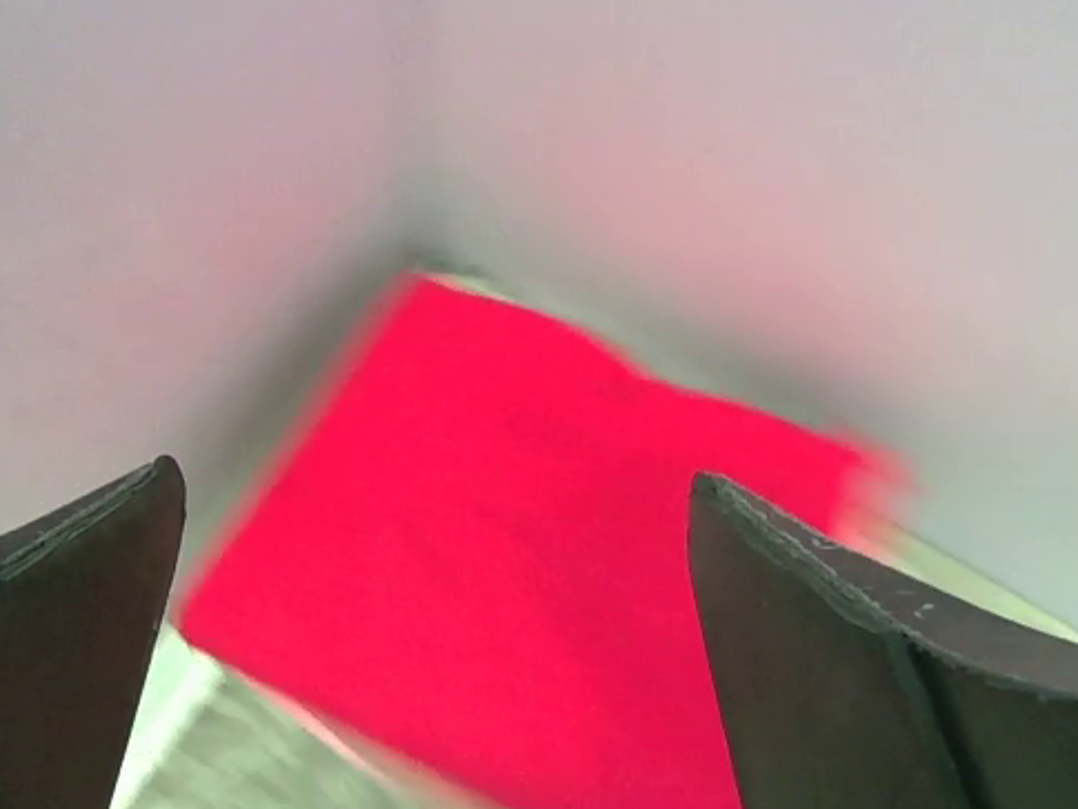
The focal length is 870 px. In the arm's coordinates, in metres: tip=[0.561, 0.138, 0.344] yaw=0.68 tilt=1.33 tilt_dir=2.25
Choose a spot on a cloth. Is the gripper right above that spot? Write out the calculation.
Cloth: pixel (454, 574)
Spot straight below the gripper: (436, 668)
Gap right in the image ≈ 0.007 m
Gap up in the image ≈ 0.038 m
Image right, in the arm's axes = (cos(yaw), sin(yaw)) = (cos(0.68), sin(0.68)) = (0.778, 0.629)
Image up, in the arm's axes = (-sin(yaw), cos(yaw)) = (-0.629, 0.778)
Move = gap right × image right + gap up × image up = 0.007 × (0.778, 0.629) + 0.038 × (-0.629, 0.778) = (-0.018, 0.034) m
Goal = tip + move = (0.561, 0.138) + (-0.018, 0.034) = (0.543, 0.172) m
Length of the move = √((-0.018)² + 0.034²) = 0.038 m
Lined up (within 0.02 m)? 0.038 ≥ 0.02, so no
